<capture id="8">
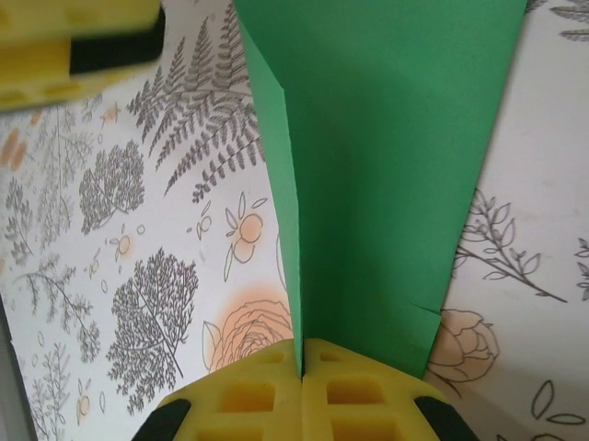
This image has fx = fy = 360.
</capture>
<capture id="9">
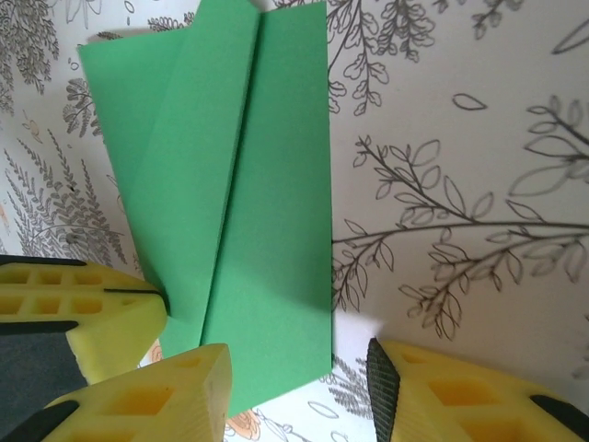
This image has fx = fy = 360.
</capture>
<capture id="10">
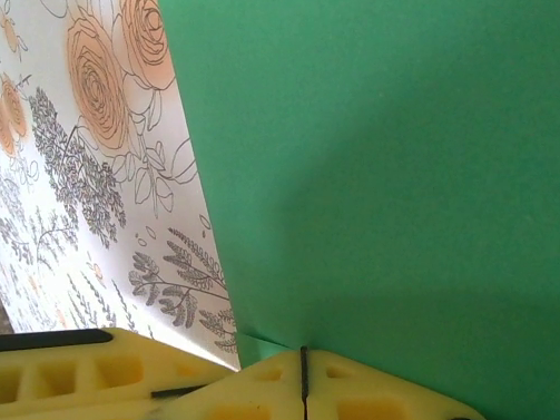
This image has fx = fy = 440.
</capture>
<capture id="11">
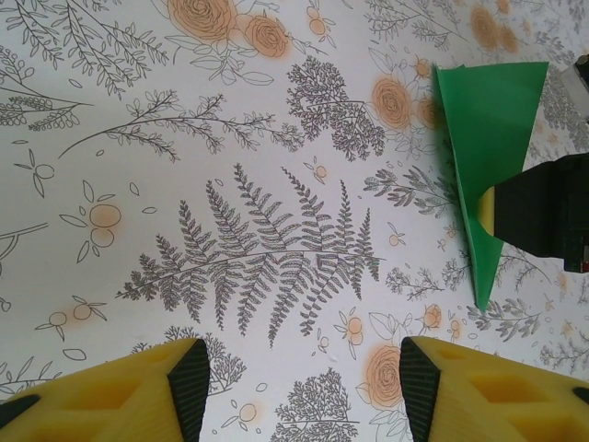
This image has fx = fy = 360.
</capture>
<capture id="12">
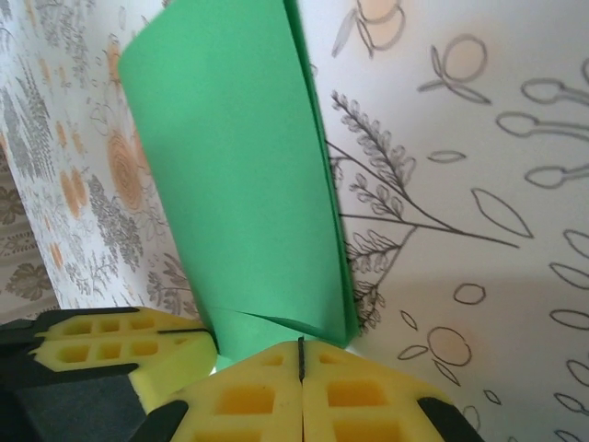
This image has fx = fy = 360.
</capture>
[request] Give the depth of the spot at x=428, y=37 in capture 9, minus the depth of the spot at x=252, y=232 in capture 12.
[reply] -4.9 centimeters.
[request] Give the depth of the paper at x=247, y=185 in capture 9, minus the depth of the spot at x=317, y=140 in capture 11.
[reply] -13.2 centimeters.
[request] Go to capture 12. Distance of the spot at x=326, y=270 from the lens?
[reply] 9.3 centimeters.
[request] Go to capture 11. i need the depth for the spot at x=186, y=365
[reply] 7.8 centimeters.
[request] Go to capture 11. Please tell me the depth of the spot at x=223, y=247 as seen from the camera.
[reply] 19.1 centimeters.
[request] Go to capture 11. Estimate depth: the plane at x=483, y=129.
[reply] 28.5 centimeters.
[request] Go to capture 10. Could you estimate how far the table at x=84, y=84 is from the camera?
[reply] 13.8 centimeters.
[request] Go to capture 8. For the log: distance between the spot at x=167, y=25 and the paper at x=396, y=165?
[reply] 18.2 centimeters.
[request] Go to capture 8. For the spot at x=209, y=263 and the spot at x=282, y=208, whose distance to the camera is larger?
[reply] The spot at x=209, y=263.
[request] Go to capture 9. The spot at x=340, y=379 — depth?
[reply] 10.6 centimeters.
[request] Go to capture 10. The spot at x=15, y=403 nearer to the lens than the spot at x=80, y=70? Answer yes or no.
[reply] Yes.
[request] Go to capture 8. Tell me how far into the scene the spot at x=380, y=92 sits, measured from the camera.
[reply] 10.4 centimeters.
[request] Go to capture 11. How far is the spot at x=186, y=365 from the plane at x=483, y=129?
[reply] 29.0 centimeters.
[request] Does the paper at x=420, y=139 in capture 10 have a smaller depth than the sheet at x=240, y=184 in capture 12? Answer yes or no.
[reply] Yes.
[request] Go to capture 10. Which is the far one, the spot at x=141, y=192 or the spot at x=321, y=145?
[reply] The spot at x=141, y=192.
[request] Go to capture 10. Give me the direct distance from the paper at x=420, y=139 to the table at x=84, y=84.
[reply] 11.8 centimeters.
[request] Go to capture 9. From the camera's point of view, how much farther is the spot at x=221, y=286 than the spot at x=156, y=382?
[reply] 5.4 centimeters.
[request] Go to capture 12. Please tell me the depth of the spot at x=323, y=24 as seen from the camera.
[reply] 7.5 centimeters.
